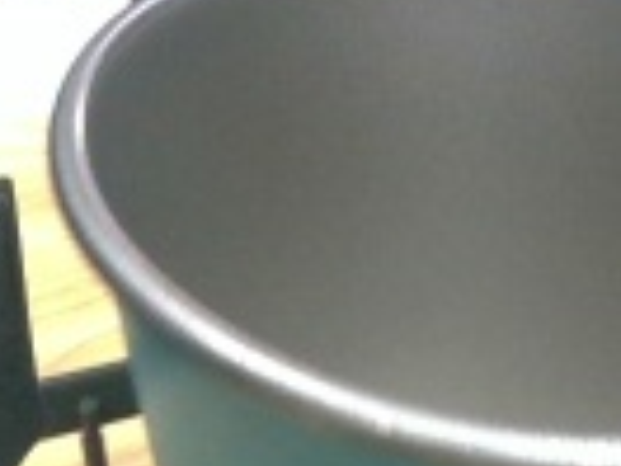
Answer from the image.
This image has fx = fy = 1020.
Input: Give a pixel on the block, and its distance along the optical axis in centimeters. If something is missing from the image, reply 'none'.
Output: none
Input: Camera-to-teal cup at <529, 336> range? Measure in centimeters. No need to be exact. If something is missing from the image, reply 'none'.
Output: approximately 15 centimetres
